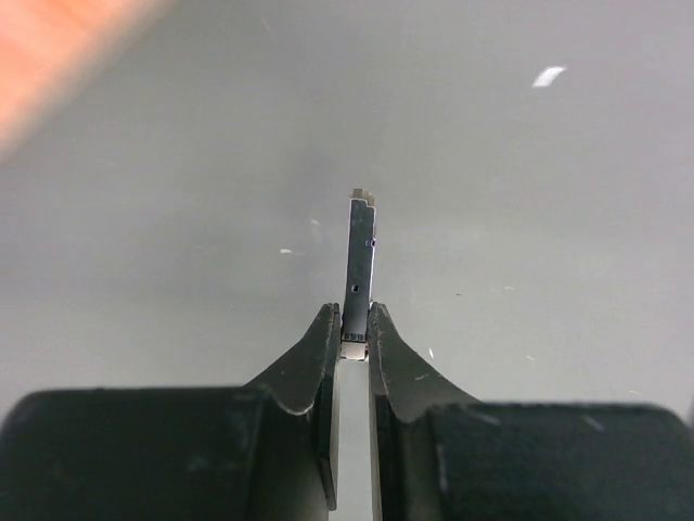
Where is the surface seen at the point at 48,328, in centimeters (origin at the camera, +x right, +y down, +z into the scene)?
(-17.5, 3.9, 24.1)

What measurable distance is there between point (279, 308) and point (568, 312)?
0.152 metres

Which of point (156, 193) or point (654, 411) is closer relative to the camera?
point (654, 411)

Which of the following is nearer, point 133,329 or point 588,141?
point 588,141

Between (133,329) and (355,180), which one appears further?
(133,329)

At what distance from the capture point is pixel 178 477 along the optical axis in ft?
0.099

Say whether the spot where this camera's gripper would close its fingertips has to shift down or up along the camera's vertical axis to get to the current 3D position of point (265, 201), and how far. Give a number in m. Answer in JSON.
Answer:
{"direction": "up", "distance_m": 0.049}

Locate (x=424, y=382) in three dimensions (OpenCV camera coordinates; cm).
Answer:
(1.4, 2.4, 8.3)

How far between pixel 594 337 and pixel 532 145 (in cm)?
10.6

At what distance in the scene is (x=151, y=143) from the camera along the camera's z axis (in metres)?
0.206

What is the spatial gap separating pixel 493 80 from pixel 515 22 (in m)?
0.025

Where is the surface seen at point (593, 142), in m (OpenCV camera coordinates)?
(0.111, -0.055, 0.194)

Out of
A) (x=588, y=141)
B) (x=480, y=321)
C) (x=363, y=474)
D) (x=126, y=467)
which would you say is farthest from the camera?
(x=363, y=474)

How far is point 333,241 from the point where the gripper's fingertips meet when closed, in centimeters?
7.3

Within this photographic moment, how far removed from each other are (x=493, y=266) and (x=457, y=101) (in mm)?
82

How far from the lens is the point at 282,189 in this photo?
0.209 meters

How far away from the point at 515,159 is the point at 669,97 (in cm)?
7.0

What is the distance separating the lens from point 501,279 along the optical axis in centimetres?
21.5

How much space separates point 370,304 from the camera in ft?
0.453

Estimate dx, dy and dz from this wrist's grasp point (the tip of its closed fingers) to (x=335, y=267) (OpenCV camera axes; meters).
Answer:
(-0.010, -0.016, 0.070)

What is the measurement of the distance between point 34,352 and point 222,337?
0.116 m

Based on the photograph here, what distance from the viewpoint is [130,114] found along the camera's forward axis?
203mm

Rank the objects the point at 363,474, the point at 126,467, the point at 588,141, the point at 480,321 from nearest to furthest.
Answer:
the point at 126,467 < the point at 588,141 < the point at 480,321 < the point at 363,474

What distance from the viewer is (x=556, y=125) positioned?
19.3 cm

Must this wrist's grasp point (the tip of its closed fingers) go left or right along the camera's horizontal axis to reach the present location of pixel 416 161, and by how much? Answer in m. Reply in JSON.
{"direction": "right", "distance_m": 0.030}

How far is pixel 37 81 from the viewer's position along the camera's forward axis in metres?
0.193

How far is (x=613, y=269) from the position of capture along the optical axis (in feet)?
0.690
